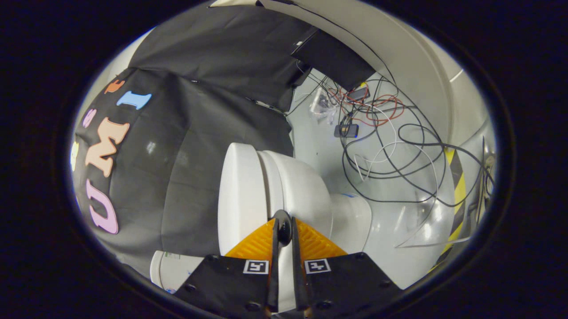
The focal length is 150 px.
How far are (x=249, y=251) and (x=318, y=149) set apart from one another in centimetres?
68.2

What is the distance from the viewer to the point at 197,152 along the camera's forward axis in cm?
68.5

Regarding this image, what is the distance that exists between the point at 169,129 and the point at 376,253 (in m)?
1.137

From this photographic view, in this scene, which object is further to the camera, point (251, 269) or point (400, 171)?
point (400, 171)

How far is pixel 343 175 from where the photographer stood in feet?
1.792

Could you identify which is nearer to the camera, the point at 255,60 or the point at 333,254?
the point at 333,254

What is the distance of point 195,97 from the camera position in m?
0.737

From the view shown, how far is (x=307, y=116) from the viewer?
88.5 centimetres

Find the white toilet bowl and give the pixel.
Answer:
(301, 190)

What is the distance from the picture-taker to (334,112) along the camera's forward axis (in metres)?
0.657

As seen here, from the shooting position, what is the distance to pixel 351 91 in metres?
0.544

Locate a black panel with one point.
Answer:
(333, 58)

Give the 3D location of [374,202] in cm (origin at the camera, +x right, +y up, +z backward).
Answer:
(27.8, -13.4, -38.9)

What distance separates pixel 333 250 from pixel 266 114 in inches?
43.30

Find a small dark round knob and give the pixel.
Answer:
(282, 226)

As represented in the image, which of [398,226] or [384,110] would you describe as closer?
[398,226]

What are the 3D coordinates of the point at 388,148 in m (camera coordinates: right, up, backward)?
(0.326, 0.064, -0.380)

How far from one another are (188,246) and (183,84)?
1203 millimetres

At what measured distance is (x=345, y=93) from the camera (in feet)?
1.882

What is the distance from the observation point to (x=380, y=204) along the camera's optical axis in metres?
0.367
